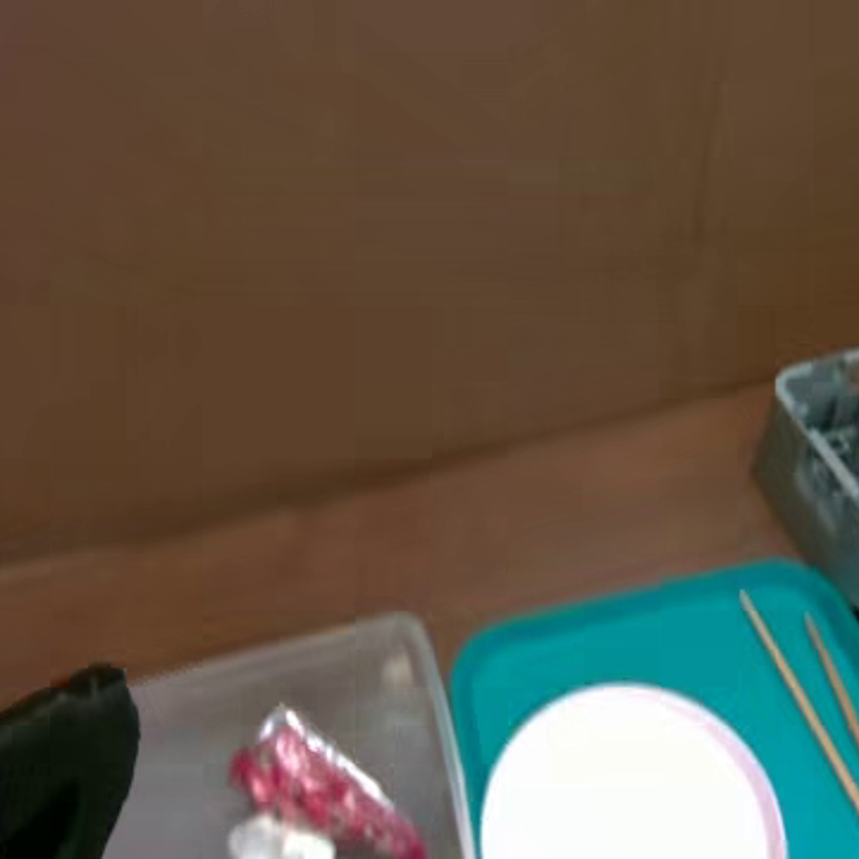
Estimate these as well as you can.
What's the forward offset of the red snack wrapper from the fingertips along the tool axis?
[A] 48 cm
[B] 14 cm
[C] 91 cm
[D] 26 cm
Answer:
[D]
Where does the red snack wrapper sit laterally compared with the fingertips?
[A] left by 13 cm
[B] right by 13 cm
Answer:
[A]
